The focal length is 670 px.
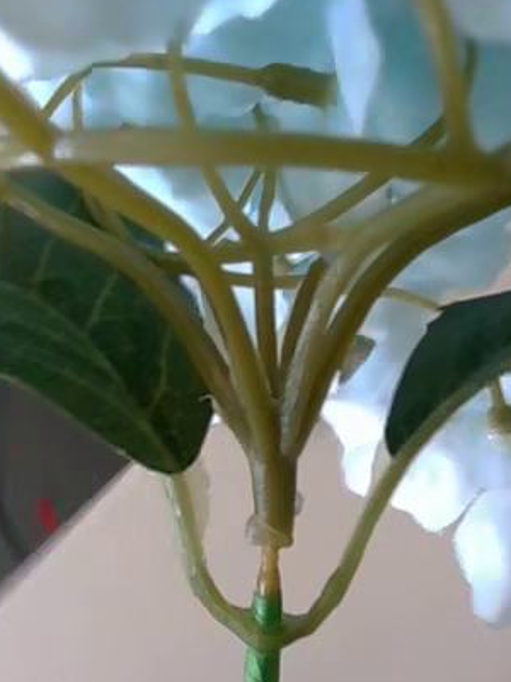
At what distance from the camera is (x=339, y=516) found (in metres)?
0.419

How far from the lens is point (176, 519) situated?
436mm

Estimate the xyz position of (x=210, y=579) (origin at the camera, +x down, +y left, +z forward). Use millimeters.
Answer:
(150, 28, 409)

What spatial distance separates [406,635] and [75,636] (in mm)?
212

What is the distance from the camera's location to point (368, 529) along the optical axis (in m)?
0.401

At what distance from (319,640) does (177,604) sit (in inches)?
3.69

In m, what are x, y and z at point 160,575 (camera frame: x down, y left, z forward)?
(0.155, 0.062, 0.429)

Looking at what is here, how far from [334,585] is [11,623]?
0.733 ft

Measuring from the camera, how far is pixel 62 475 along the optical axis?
49.0 centimetres

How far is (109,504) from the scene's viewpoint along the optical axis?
0.464m

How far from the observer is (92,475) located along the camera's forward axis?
482mm

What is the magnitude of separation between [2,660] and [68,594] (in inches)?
2.39

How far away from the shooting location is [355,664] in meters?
0.373

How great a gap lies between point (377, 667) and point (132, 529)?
184mm

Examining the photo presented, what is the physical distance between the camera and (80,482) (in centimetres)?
48.2

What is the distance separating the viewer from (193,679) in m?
0.391

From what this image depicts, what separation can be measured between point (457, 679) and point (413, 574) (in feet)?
0.203

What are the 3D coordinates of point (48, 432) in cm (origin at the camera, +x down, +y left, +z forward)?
(7.2, 16.0, 51.2)

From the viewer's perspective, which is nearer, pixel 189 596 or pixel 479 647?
pixel 479 647
